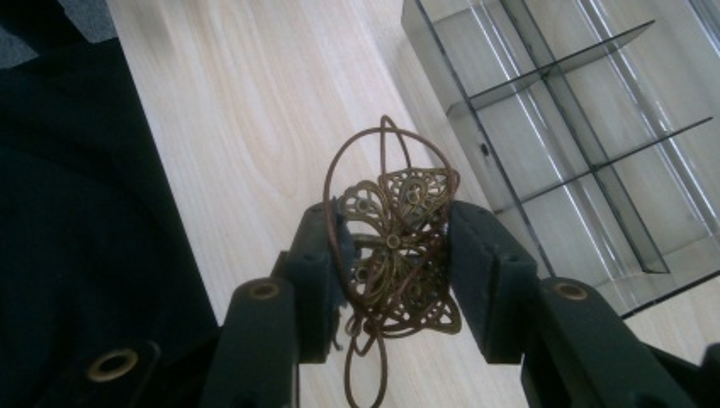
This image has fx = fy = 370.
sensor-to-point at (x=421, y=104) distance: 21.6 centimetres
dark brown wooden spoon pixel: No dark brown wooden spoon in view
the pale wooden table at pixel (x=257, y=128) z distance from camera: 21.5 centimetres
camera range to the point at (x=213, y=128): 21.6 centimetres
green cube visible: False
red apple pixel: Not in this picture
